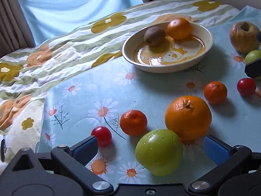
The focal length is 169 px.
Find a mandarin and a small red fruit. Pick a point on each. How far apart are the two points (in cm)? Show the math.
Mandarin: pixel (133, 122), depth ≈ 22.3 cm
Small red fruit: pixel (102, 136), depth ≈ 22.7 cm
Offset in the image plane ≈ 5.0 cm
Depth offset = 22.7 − 22.3 = 0.4 cm
Straight-line distance = √(offset in the image plane² + depth offset²) = √(5.0² + 0.4²) = 5.0 cm
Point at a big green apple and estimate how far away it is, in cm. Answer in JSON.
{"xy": [159, 152], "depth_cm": 16.9}
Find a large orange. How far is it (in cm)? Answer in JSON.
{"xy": [188, 117], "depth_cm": 19.0}
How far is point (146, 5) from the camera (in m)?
1.116
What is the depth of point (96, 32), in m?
1.004
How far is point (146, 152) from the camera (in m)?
0.171
